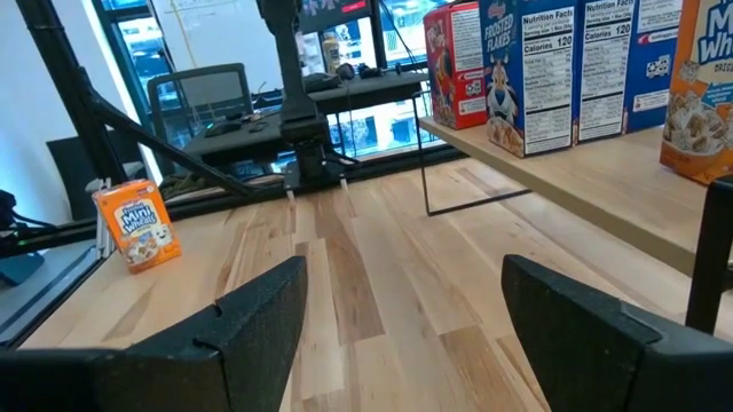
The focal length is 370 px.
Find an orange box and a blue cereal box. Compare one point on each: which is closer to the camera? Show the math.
Orange box: pixel (131, 205), depth ≈ 52.3 cm
Blue cereal box: pixel (528, 26), depth ≈ 24.8 cm
Depths: 24.8 < 52.3
Closer: blue cereal box
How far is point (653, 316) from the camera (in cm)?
6.7
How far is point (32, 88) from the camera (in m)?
3.07
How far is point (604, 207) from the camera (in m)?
0.20
